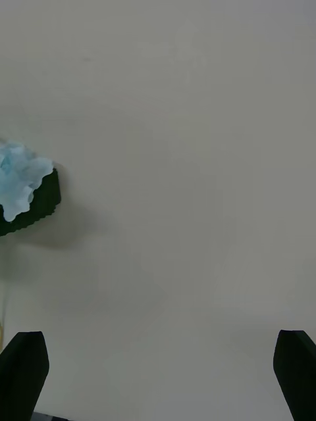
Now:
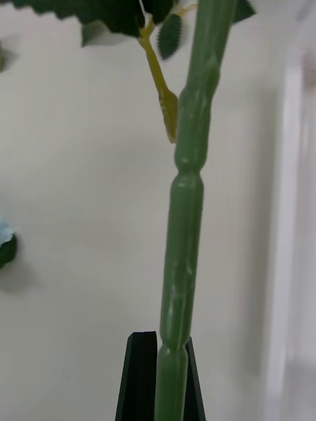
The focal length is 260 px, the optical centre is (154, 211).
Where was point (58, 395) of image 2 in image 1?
[151, 355]
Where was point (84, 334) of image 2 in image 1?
[184, 279]
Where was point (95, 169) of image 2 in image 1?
[182, 39]
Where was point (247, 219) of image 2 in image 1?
out of view
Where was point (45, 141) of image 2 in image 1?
[77, 4]
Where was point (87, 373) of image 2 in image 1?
[193, 323]
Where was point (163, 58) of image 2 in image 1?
out of view
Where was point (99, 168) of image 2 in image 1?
[190, 36]
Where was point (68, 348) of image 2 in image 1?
[160, 300]
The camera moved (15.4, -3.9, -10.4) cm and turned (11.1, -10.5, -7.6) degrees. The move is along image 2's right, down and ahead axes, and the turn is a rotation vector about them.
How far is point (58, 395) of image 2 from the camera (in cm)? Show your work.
In image 1: (151, 355)
Lens distortion: small
Corrected for the turn = (151, 355) rotated by (-11.1, 10.5, 7.6) degrees = (176, 433)
Parallax in x = 176 - 58 = 118 px
Pixels from centre = 176 - 154 = 22 px
Depth = (focal length × move right - pixels from centre × move ahead) / parallax = (260 × 15.4 - 22 × (-10.4)) / 118 = (4004 - (-228.8)) / 118 = 4232.8 / 118 = 35.9 cm
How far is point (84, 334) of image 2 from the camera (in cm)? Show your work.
In image 1: (184, 279)
Lens distortion: small
Corrected for the turn = (184, 279) rotated by (-11.1, 10.5, 7.6) degrees = (224, 348)
Parallax in x = 224 - 84 = 140 px
Pixels from centre = 224 - 154 = 70 px
Depth = (focal length × move right - pixels from centre × move ahead) / parallax = (260 × 15.4 - 70 × (-10.4)) / 140 = (4004 - (-728)) / 140 = 4732 / 140 = 33.8 cm
